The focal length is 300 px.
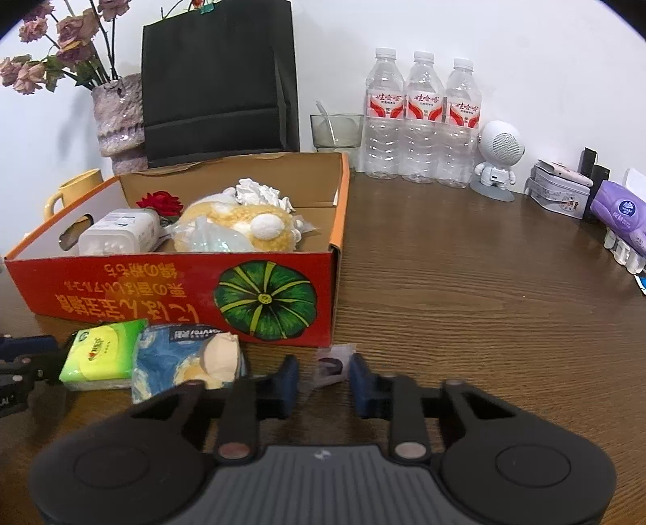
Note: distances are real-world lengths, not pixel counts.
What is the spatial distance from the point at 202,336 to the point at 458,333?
0.17 meters

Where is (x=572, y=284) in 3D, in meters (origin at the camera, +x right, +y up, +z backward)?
(0.266, 0.006, -0.241)

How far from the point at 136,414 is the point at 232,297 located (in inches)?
4.05

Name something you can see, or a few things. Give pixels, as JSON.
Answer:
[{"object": "small clear packet", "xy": [333, 364]}]

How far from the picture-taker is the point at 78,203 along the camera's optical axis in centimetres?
27.2

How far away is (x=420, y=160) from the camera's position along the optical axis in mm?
454

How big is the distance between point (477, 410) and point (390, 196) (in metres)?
0.38

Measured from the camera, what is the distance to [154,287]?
0.16 m

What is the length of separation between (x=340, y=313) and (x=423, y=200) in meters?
0.27

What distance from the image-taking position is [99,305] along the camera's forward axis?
18.2 cm

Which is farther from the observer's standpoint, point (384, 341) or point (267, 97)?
point (267, 97)

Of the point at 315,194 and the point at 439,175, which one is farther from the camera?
the point at 439,175

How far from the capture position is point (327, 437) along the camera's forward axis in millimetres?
140

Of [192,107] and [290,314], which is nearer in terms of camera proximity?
[290,314]

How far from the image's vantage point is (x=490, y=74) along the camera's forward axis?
1.181 ft

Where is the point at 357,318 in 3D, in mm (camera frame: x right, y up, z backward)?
(23, -20, -209)

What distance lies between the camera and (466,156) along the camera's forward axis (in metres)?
0.43

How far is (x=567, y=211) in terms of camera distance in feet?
1.31
